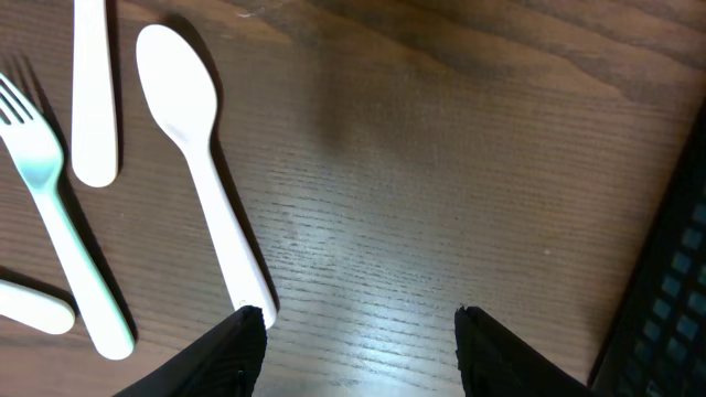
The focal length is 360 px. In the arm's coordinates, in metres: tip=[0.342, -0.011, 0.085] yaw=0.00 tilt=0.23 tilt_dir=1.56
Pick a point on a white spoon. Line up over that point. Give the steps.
White spoon: pixel (33, 308)
Spot straight below the gripper: (354, 222)
Gap right in the image ≈ -0.180 m
Gap up in the image ≈ -0.051 m
Image right, in the arm's axes = (cos(yaw), sin(yaw)) = (cos(0.00), sin(0.00)) = (1.000, 0.000)
Image up, in the arm's axes = (-sin(yaw), cos(yaw)) = (0.000, 1.000)
Move = gap right × image right + gap up × image up = -0.180 × (1.000, 0.000) + (-0.051) × (0.000, 1.000) = (-0.180, -0.051) m
New position = tip + move = (0.342, -0.011) + (-0.180, -0.051) = (0.162, -0.062) m
Distance to move = √((-0.180)² + (-0.051)²) = 0.187 m
Lined up to begin with (within 0.02 m)? 0.187 ≥ 0.02, so no
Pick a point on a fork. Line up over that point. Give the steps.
Fork: pixel (28, 136)
Spot straight below the gripper: (354, 222)
Gap right in the image ≈ -0.163 m
Gap up in the image ≈ 0.044 m
Image right, in the arm's axes = (cos(yaw), sin(yaw)) = (cos(0.00), sin(0.00)) = (1.000, 0.000)
Image up, in the arm's axes = (-sin(yaw), cos(yaw)) = (0.000, 1.000)
Move = gap right × image right + gap up × image up = -0.163 × (1.000, 0.000) + 0.044 × (0.000, 1.000) = (-0.163, 0.044) m
New position = tip + move = (0.342, -0.011) + (-0.163, 0.044) = (0.179, 0.033) m
Distance to move = √((-0.163)² + 0.044²) = 0.169 m
Lined up to begin with (within 0.02 m)? 0.169 ≥ 0.02, so no
